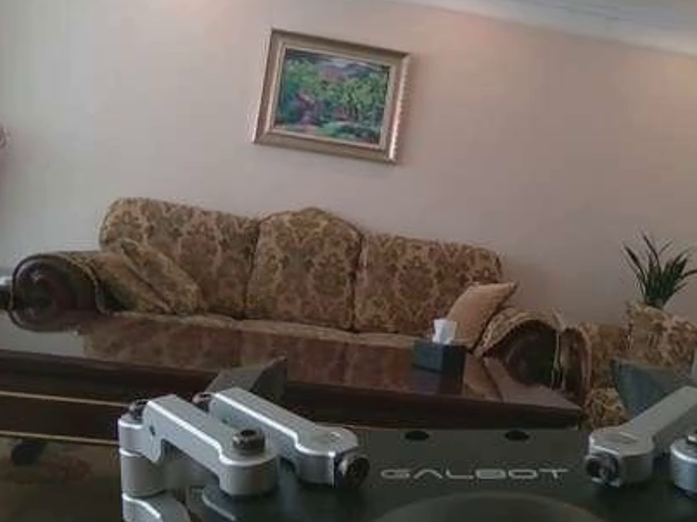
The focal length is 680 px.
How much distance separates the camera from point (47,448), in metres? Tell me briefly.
In camera coordinates, point (47,448) has a depth of 2.59 m.
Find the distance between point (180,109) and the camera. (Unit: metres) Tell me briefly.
The range from the camera to point (180,109) is 3.80 m.
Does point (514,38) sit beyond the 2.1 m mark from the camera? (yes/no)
yes
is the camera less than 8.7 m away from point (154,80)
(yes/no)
yes
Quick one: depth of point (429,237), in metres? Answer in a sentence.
The distance from the camera to point (429,237) comes out to 3.89 m.
